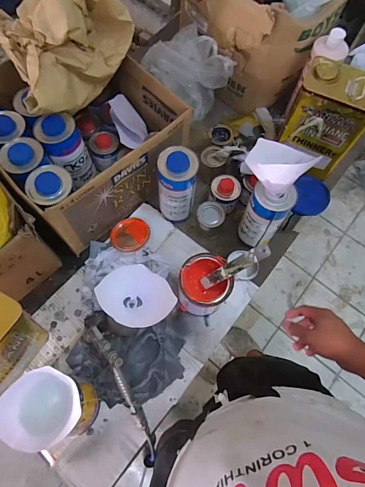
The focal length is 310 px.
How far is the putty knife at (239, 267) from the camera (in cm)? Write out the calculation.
Opposite edges: (201, 284), (269, 248)
Actual span across the line of sight ≈ 14.6 cm
Apparent span = √((269 - 201)² + (284 - 248)²) = 77 px
Depth = focal length × actual span / apparent span = 310 × 14.6 / 77 = 58.8 cm
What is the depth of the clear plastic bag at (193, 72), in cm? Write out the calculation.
Opposite edges: (152, 45), (211, 109)
Actual span across the line of sight ≈ 21.6 cm
Apparent span = √((211 - 152)² + (109 - 45)²) = 87 px
Depth = focal length × actual span / apparent span = 310 × 21.6 / 87 = 77.0 cm
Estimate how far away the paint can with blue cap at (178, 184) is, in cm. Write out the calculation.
Opposite edges: (178, 145), (178, 222)
Actual span across the line of sight ≈ 17.1 cm
Apparent span = 222 - 145 = 77 px
Depth = focal length × actual span / apparent span = 310 × 17.1 / 77 = 68.8 cm
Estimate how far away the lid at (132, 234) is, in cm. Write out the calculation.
Opposite edges: (110, 234), (150, 234)
Actual span across the line of sight ≈ 9.5 cm
Apparent span = 150 - 110 = 40 px
Depth = focal length × actual span / apparent span = 310 × 9.5 / 40 = 73.6 cm
